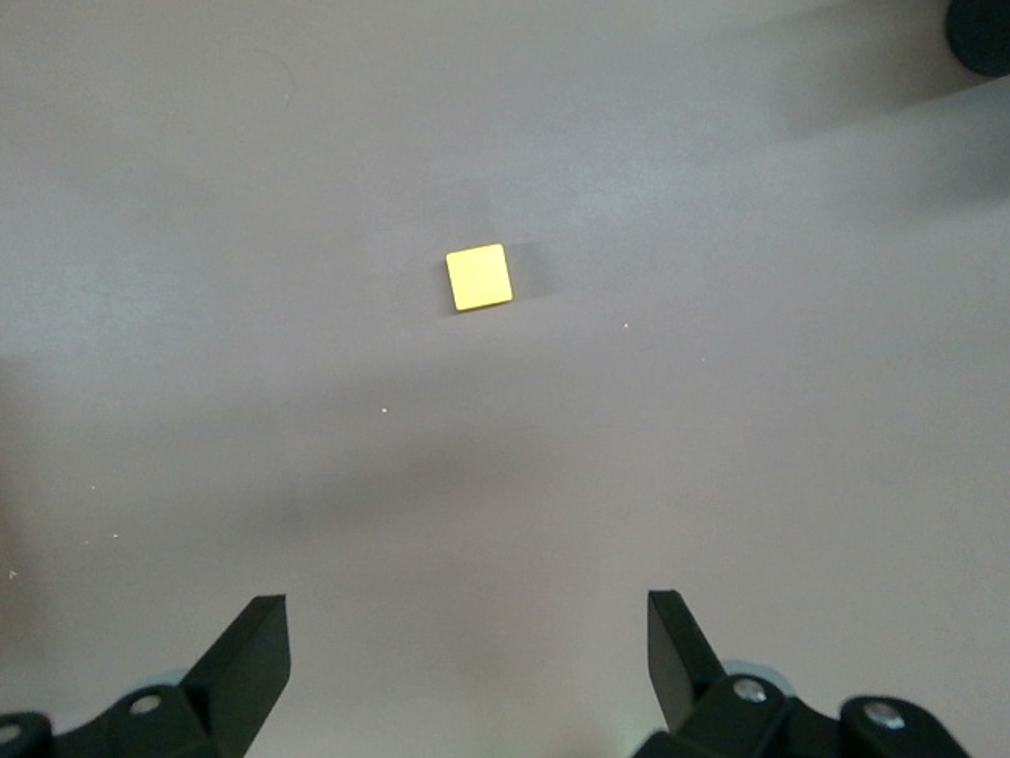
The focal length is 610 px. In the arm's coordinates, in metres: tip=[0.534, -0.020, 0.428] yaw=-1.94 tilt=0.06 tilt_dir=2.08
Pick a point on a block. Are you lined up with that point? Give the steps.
Block: at (478, 278)
Spot straight below the gripper: (511, 369)
Offset right in the image ≈ -0.025 m
Offset up in the image ≈ 0.087 m
Image right, in the arm's axes = (cos(yaw), sin(yaw)) = (cos(-1.94), sin(-1.94)) = (-0.361, -0.933)
Image up, in the arm's axes = (-sin(yaw), cos(yaw)) = (0.933, -0.361)
Move = offset right × image right + offset up × image up = -0.025 × (-0.361, -0.933) + 0.087 × (0.933, -0.361) = (0.090, -0.008) m
Goal = tip + move = (0.534, -0.020) + (0.090, -0.008) = (0.624, -0.028) m
Length of the move = √(0.090² + (-0.008)²) = 0.090 m
Lined up (within 0.02 m)? 0.090 ≥ 0.02, so no
